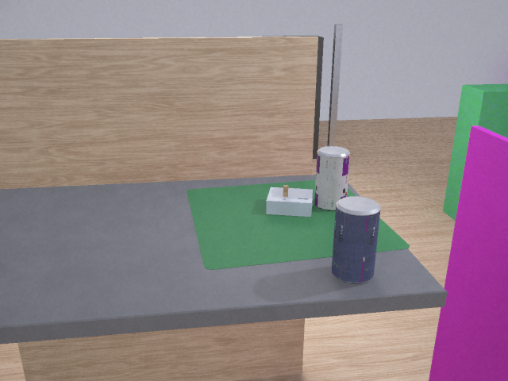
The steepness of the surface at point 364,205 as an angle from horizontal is 0 deg.
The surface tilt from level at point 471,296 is 90 deg.
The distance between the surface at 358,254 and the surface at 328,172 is 11 in.
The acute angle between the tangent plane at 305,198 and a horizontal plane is 1 deg.
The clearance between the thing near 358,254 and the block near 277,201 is 7 in.
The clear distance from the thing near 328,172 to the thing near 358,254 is 8 in.
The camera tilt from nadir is 69 deg.
